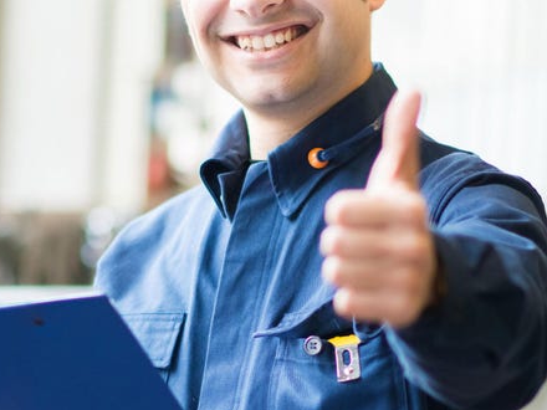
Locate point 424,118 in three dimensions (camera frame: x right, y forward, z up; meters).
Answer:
(0.47, 5.05, 0.27)

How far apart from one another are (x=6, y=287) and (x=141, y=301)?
1.56 meters

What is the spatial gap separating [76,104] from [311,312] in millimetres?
2308

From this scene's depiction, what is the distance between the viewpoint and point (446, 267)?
112 centimetres

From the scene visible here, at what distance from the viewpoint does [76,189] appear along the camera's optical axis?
360 centimetres

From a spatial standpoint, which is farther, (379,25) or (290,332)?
(379,25)

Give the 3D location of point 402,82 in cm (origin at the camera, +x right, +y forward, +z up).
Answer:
(39, 492, 37)

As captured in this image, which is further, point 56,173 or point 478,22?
point 478,22

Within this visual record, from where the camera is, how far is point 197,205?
157 cm

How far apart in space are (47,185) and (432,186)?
2.32m

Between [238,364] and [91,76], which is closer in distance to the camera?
[238,364]

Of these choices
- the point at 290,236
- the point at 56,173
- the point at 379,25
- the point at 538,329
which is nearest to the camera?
the point at 538,329

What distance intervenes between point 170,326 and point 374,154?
0.79 ft

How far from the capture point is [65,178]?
142 inches

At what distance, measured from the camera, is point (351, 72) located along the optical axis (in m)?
1.45

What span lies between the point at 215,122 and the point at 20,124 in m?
0.48

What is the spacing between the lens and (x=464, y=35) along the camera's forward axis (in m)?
5.25

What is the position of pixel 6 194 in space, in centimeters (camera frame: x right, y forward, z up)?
(-58, 358, 2)

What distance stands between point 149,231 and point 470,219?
44 cm

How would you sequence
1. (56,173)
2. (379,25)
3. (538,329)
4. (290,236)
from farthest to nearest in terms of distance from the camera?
(379,25) → (56,173) → (290,236) → (538,329)

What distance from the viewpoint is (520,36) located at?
18.2 ft

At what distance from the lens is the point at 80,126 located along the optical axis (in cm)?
359

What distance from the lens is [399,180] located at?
113 cm
